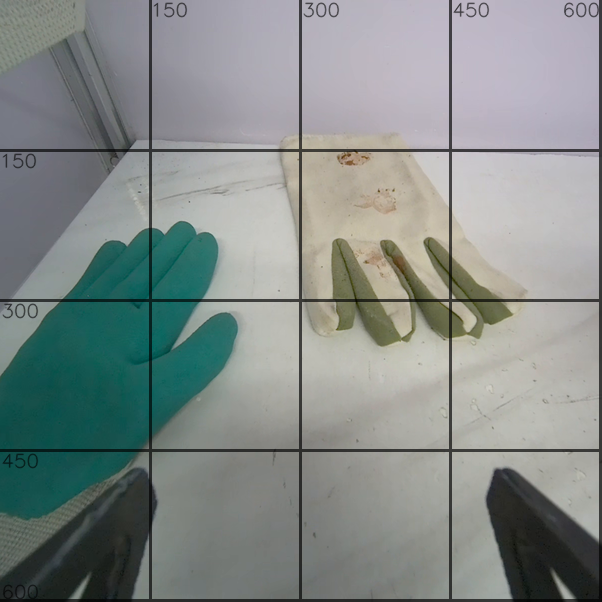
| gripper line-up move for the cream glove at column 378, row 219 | 1.7 in to the right, then 0.6 in up |
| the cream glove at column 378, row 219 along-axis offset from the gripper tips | 8.5 in |
